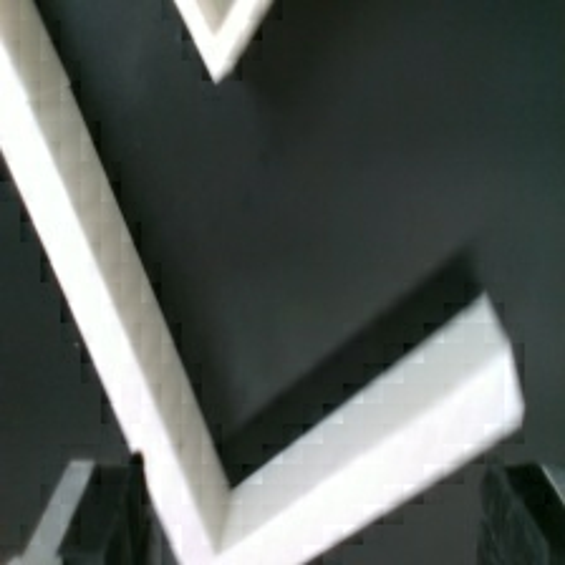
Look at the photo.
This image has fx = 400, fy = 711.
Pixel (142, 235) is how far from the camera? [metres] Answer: 0.207 metres
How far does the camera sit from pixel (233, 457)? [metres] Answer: 0.228 metres
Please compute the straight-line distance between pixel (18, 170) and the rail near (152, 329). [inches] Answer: 2.8 inches
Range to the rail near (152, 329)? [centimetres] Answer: 20.5 centimetres
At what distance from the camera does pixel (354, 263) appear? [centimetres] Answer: 19.9 centimetres
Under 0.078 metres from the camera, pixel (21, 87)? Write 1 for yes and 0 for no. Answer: 0
